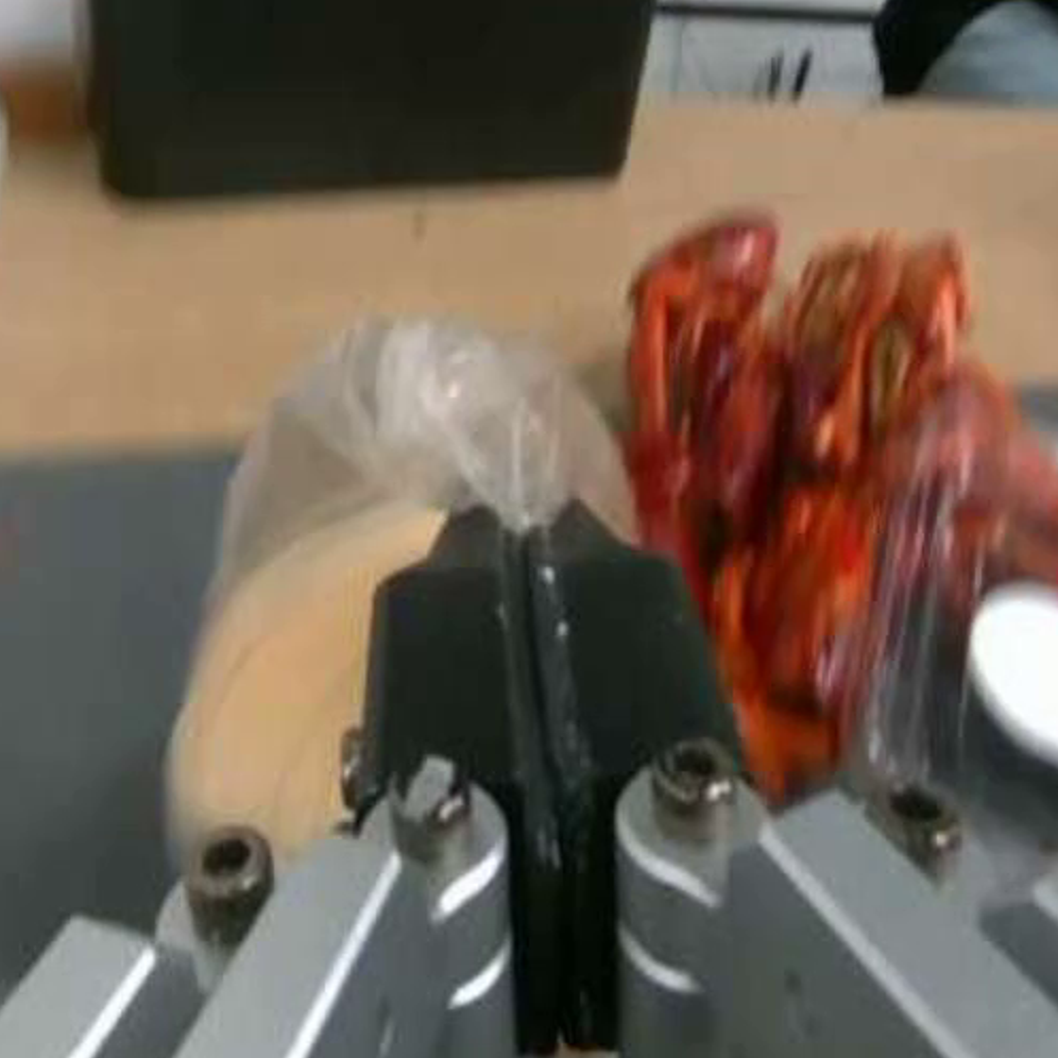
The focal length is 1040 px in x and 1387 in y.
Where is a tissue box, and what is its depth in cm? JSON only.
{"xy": [275, 52], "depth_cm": 37.1}
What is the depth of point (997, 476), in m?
0.241
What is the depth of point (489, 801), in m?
0.102
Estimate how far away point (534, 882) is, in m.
0.103
